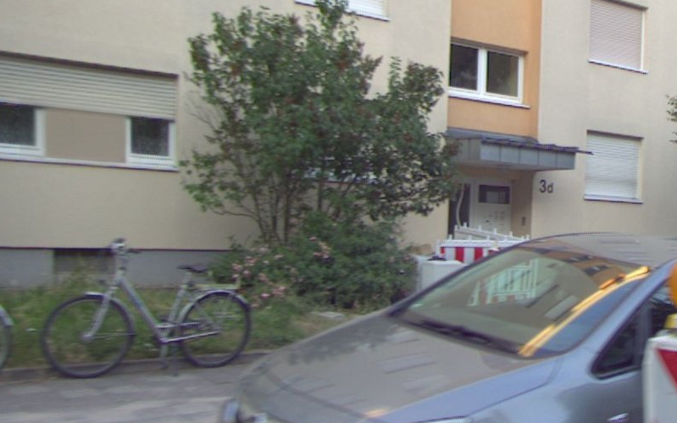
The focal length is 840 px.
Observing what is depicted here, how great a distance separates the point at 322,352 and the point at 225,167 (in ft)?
31.4

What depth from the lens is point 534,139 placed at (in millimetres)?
16394

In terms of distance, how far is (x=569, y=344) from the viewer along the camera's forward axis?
361cm

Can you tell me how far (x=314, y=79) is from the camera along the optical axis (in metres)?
12.2

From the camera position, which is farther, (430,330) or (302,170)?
(302,170)

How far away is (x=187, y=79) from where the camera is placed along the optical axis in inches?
523

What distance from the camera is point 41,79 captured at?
41.4ft

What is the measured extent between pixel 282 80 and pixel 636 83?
31.9 feet

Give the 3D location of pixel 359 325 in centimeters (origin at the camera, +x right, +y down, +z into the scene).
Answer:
(12, 57, 435)

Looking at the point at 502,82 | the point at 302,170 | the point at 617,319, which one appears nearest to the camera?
the point at 617,319

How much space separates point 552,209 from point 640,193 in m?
2.62

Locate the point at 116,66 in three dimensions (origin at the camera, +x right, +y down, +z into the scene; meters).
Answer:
(-3.10, -1.99, 13.04)

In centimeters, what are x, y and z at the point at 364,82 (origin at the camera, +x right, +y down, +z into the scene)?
(42, -180, 1249)

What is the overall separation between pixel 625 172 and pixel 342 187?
786 centimetres

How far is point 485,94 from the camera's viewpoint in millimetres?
16286

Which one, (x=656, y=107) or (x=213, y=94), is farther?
(x=656, y=107)

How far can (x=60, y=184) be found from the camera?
12.6 metres

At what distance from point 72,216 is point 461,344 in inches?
388

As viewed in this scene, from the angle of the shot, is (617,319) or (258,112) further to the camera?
(258,112)

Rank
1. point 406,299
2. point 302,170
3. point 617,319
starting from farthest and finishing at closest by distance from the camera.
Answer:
point 302,170 → point 406,299 → point 617,319

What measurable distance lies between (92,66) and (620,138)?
10.5 m

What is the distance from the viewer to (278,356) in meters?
4.12

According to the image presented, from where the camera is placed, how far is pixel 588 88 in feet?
55.3
